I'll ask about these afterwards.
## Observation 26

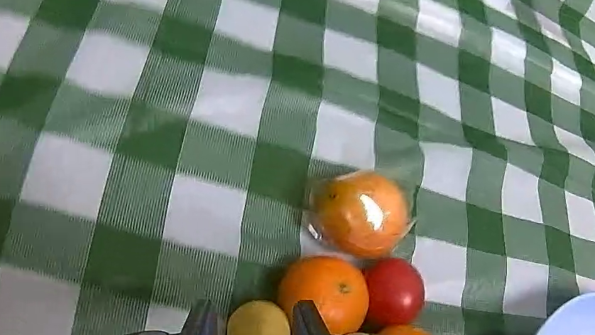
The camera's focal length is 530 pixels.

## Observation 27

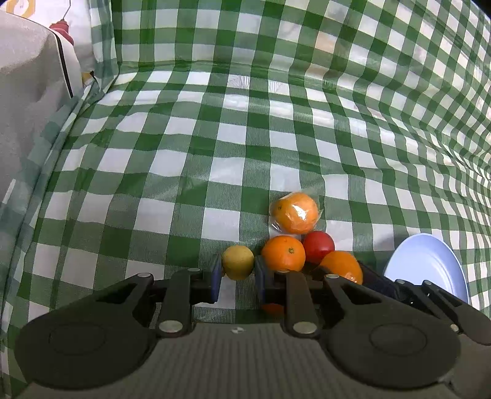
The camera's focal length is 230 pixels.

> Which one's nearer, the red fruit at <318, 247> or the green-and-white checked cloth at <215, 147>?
red fruit
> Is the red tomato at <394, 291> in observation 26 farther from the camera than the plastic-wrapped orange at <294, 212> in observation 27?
Yes.
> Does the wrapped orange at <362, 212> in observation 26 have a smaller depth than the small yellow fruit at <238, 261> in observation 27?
No.
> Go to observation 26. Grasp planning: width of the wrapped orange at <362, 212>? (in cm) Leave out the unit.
4.2
